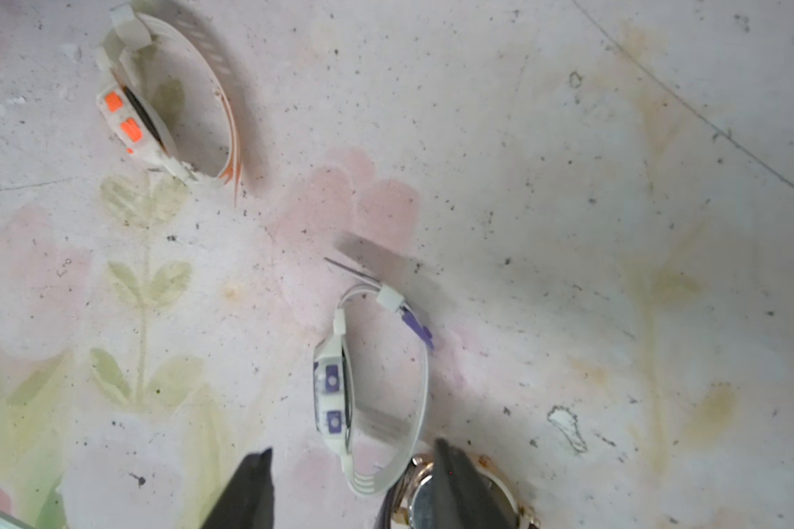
What move do the gripper fingers need, in their own frame, to reach the cream strap at pixel x=131, y=116? left 7.2 cm / up 4.4 cm / forward 8.9 cm
Please check if the fingers are aligned to the watch at pixel x=333, y=380 within 5 cm. yep
Suppose you drive the end effector forward by 8 cm. Would you still come up short of the watch at pixel x=333, y=380? nope
